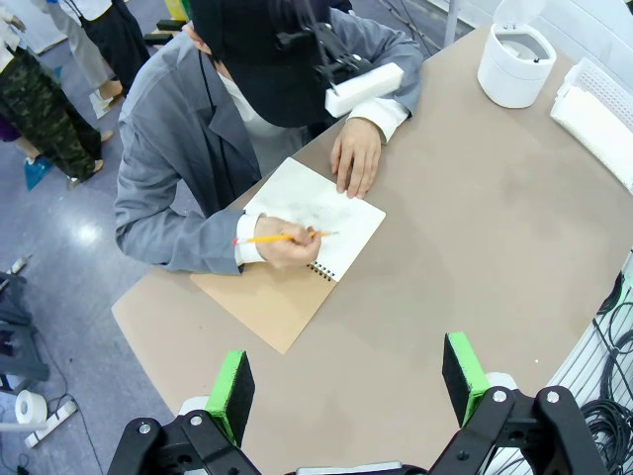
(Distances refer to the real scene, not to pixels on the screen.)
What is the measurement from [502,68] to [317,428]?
70.9 centimetres

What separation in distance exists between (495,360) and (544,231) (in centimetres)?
24.8

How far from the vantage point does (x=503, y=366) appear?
0.480 m

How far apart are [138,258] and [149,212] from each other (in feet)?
0.275

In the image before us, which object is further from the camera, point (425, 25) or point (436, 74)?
point (425, 25)

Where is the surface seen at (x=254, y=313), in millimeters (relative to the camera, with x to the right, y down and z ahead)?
(-96, 113, 551)

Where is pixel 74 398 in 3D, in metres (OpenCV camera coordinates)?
(-1.178, 0.767, 1.347)

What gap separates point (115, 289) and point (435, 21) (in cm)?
250.1

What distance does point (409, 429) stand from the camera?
467mm

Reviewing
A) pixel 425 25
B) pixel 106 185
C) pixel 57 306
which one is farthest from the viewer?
pixel 425 25

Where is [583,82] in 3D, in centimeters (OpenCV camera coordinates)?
(65.4, -38.8, 63.4)

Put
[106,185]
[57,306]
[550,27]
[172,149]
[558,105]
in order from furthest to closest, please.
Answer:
[106,185] → [57,306] → [550,27] → [558,105] → [172,149]

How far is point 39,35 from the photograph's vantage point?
216.0cm

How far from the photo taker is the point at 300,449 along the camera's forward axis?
47.3 centimetres

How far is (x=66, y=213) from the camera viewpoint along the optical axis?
67.66 inches

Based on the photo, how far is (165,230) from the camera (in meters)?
0.549

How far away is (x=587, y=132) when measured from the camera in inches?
23.38

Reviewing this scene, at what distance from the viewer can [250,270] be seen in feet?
1.886

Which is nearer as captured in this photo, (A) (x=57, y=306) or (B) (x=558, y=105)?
(B) (x=558, y=105)

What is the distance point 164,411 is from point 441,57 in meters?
1.596

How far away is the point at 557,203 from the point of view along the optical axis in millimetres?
559

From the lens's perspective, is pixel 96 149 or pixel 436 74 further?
pixel 96 149

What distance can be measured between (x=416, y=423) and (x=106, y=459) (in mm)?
1555
